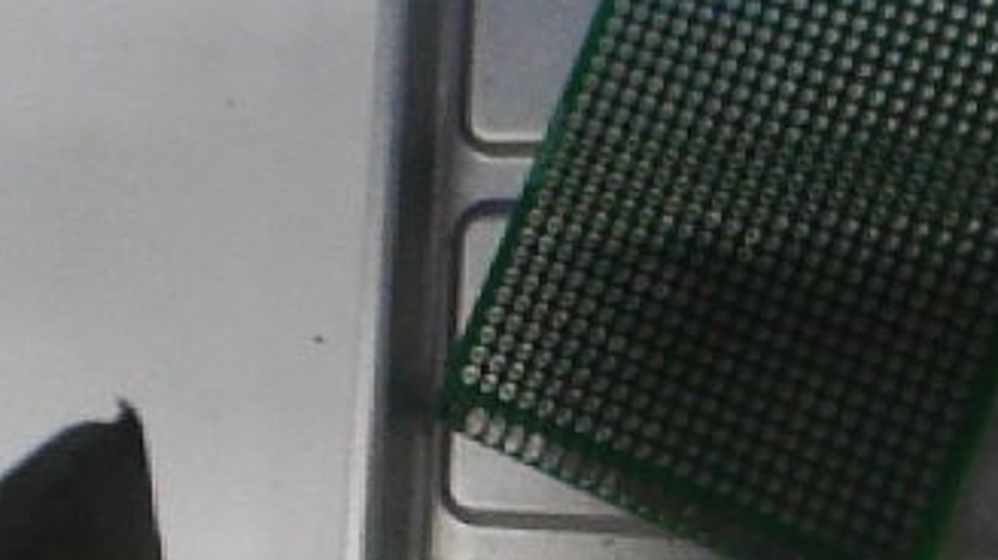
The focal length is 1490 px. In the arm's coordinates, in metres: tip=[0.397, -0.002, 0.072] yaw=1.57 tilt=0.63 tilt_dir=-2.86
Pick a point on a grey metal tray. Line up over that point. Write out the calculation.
Grey metal tray: pixel (397, 418)
Where the gripper would land: (745, 500)
Gap right in the image ≈ -0.042 m
Gap up in the image ≈ 0.010 m
Image right, in the arm's axes = (cos(yaw), sin(yaw)) = (cos(1.57), sin(1.57)) = (0.001, 1.000)
Image up, in the arm's axes = (-sin(yaw), cos(yaw)) = (-1.000, 0.001)
Move = gap right × image right + gap up × image up = -0.042 × (0.001, 1.000) + 0.010 × (-1.000, 0.001) = (-0.010, -0.042) m
Target = tip + move = (0.397, -0.002) + (-0.010, -0.042) = (0.387, -0.044) m
Length of the move = √((-0.010)² + (-0.042)²) = 0.043 m
Lined up before the move (within 0.02 m)? 0.043 ≥ 0.02, so no
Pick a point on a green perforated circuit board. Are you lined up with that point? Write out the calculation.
Green perforated circuit board: pixel (798, 220)
Where the gripper would land: (745, 500)
Gap right in the image ≈ 0.008 m
Gap up in the image ≈ 0.032 m
Image right, in the arm's axes = (cos(yaw), sin(yaw)) = (cos(1.57), sin(1.57)) = (0.001, 1.000)
Image up, in the arm's axes = (-sin(yaw), cos(yaw)) = (-1.000, 0.001)
Move = gap right × image right + gap up × image up = 0.008 × (0.001, 1.000) + 0.032 × (-1.000, 0.001) = (-0.032, 0.008) m
Target = tip + move = (0.397, -0.002) + (-0.032, 0.008) = (0.365, 0.006) m
Length of the move = √((-0.032)² + 0.008²) = 0.033 m
Lined up (within 0.02 m)? 0.033 ≥ 0.02, so no
